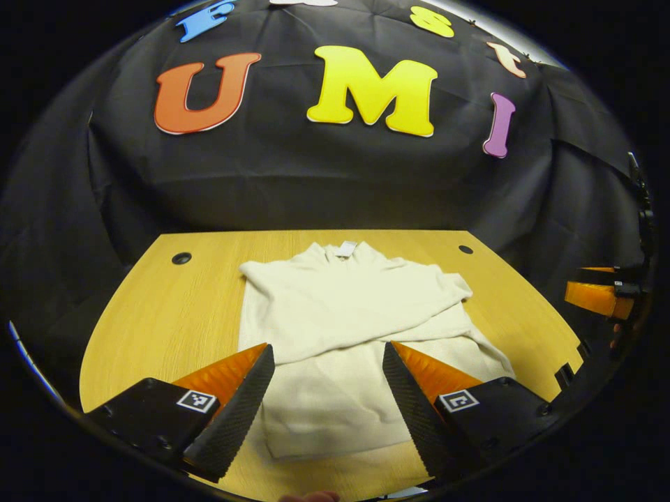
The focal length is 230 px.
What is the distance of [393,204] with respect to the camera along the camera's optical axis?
626 millimetres

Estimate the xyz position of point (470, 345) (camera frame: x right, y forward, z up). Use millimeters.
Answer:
(217, 279, -170)

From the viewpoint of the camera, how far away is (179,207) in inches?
20.65

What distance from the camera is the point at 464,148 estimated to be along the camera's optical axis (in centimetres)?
51.4

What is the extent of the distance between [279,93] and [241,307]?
546 mm

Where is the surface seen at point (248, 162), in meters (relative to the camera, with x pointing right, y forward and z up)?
(-0.218, 0.493, 0.254)

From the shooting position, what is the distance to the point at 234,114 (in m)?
0.412

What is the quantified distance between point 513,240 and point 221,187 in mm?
1172

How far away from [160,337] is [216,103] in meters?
0.596

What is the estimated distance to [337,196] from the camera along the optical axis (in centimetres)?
58.7

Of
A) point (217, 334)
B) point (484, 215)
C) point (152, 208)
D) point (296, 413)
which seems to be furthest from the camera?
point (484, 215)

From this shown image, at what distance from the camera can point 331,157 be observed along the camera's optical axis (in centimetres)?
51.5

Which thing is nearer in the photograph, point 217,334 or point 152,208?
point 217,334

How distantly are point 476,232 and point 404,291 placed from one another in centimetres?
55.1

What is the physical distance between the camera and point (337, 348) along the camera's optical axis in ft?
0.914

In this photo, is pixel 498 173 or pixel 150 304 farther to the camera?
pixel 498 173

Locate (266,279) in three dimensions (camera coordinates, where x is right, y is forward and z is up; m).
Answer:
(-0.127, 0.394, -0.059)

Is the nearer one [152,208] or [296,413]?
[296,413]

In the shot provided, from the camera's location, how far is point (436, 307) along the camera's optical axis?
1.200 ft

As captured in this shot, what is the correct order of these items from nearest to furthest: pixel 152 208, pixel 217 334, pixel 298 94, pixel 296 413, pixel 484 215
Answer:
1. pixel 296 413
2. pixel 217 334
3. pixel 298 94
4. pixel 152 208
5. pixel 484 215

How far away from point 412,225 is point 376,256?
0.247 metres

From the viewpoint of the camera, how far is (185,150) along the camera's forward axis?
16.98 inches

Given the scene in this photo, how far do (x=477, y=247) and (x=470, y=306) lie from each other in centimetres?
34.2
